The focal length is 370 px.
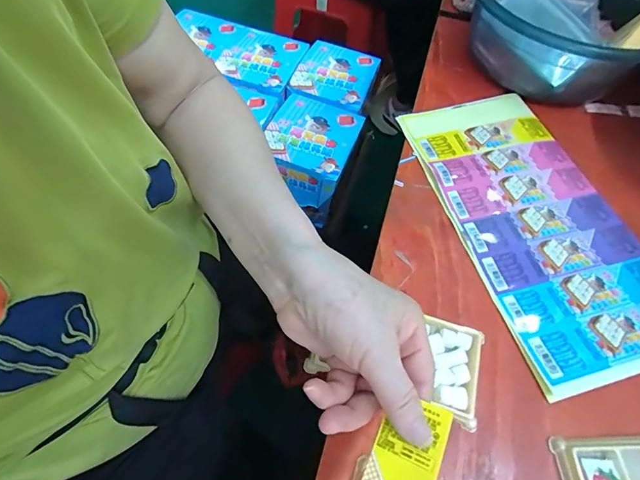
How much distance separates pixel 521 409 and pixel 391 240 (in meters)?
0.177

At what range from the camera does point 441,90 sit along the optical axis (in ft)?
1.596

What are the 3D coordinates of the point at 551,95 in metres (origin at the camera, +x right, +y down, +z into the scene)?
(0.304, -0.190, 0.478)

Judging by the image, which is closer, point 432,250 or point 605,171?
point 432,250

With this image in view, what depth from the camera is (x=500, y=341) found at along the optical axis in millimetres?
321

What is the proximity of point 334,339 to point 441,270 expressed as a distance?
18.4cm

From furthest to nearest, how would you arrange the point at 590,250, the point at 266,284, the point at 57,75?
the point at 590,250
the point at 266,284
the point at 57,75

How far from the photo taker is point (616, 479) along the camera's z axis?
270mm

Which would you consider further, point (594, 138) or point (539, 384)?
point (594, 138)

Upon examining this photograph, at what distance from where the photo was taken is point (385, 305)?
0.222 meters

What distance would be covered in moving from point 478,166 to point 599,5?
34.1 centimetres

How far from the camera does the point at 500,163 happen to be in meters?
0.412

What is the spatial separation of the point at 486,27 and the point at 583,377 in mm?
400

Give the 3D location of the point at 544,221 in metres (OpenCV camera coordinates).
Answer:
(0.234, -0.020, 0.385)

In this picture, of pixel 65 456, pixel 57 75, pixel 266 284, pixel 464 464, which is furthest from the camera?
pixel 65 456

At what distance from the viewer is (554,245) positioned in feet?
1.215

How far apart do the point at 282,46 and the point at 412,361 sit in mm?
699

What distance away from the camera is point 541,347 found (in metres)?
0.317

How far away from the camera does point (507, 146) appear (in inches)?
16.58

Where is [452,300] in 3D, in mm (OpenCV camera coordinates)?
(121, 55, 338)

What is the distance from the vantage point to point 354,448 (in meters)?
0.280

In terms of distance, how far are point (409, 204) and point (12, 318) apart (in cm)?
33.1

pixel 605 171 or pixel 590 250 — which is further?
pixel 605 171
